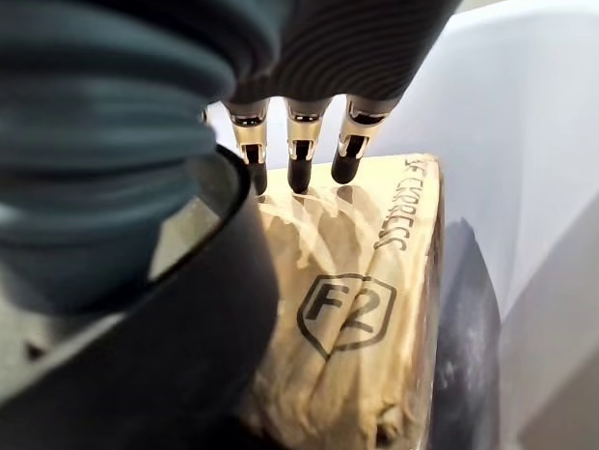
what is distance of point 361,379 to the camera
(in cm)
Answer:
About 9.0 cm.
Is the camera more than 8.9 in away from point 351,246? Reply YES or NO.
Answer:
NO.
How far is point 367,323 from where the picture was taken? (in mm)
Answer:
About 99 mm.
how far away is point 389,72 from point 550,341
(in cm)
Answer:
Close to 20.1 cm.
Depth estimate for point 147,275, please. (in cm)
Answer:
It's about 6.2 cm away.
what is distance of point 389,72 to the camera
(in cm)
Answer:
That's 8.3 cm.
